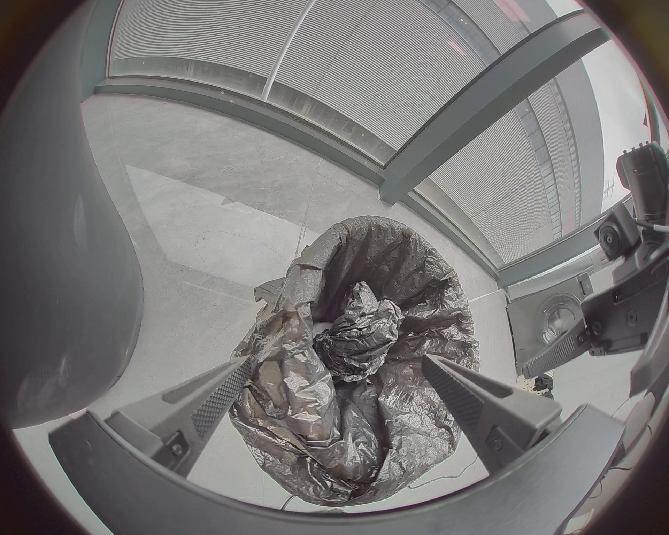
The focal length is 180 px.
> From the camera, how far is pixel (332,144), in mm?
585 millimeters, roughly.
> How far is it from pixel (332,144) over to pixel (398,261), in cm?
~59.6 centimeters
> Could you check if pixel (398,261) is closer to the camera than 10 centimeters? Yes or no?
no
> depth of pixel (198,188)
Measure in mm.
It's about 318 millimeters away.
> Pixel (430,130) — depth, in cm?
Its depth is about 49.0 centimeters.
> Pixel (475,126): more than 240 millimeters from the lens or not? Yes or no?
yes
